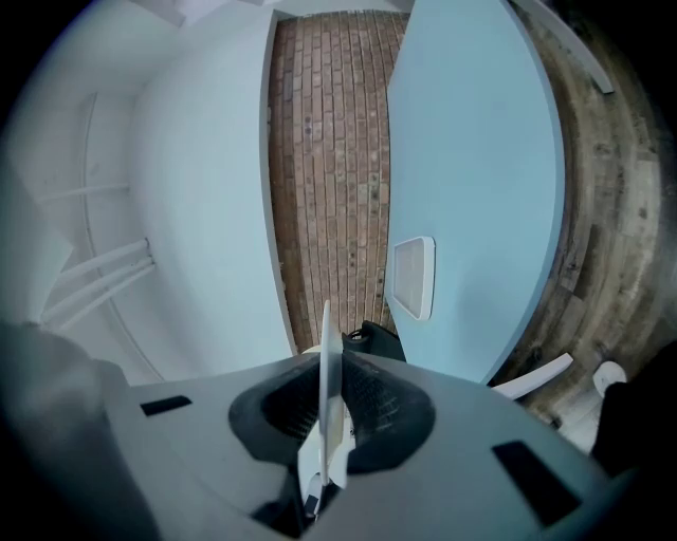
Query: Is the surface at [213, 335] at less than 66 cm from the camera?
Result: no
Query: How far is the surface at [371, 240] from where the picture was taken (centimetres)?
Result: 91.0 cm
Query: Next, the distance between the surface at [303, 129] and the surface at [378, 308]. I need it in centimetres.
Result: 120.8 cm
